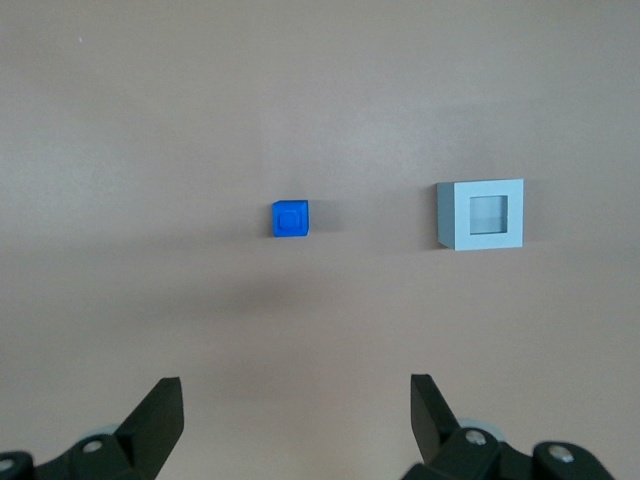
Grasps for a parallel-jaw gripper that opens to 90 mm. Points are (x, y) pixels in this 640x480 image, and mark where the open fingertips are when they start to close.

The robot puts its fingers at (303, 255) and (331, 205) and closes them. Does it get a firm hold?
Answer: No

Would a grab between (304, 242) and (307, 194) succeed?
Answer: Yes

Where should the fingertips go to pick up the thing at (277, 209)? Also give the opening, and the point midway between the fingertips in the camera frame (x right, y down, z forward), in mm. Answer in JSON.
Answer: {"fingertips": [[267, 219], [314, 218]], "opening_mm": 65, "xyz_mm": [-47, -31, 540]}

